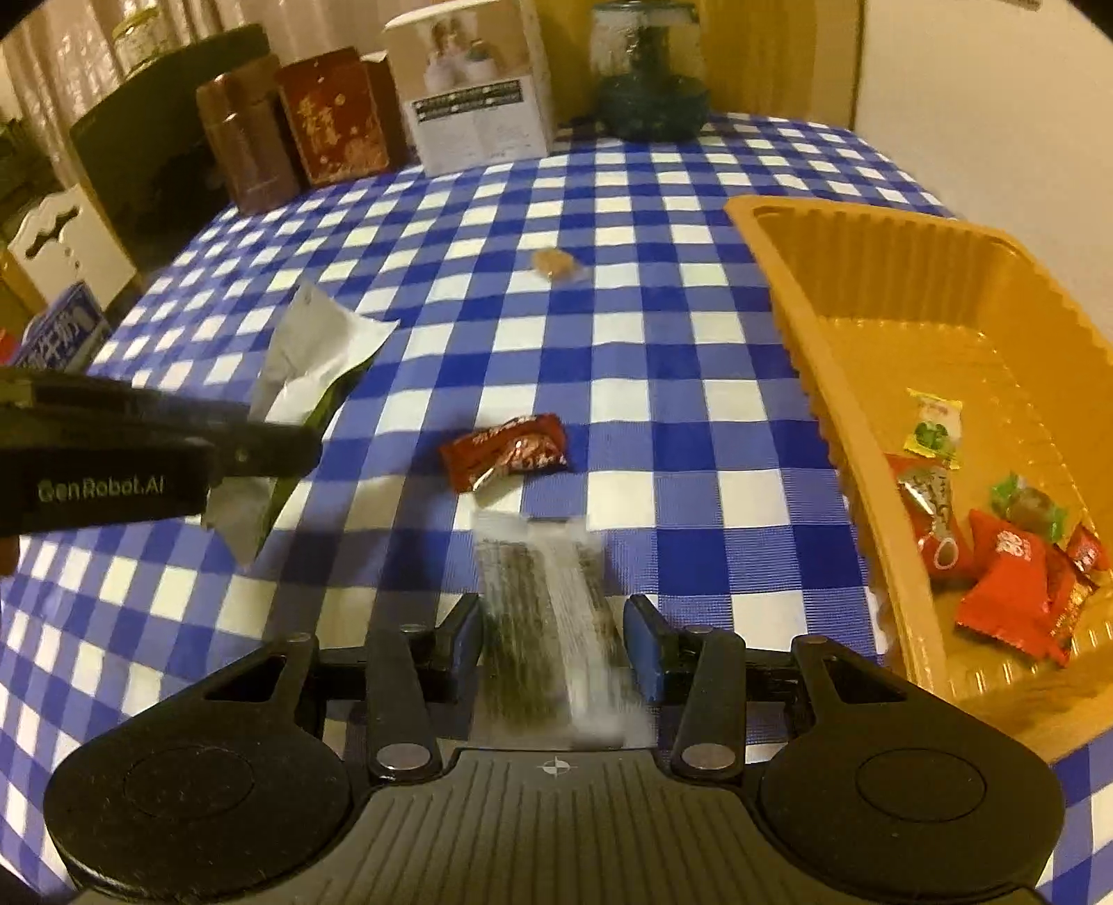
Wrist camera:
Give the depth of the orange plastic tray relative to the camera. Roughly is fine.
17 centimetres
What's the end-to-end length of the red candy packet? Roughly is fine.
6 centimetres
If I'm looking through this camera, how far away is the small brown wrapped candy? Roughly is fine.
31 centimetres
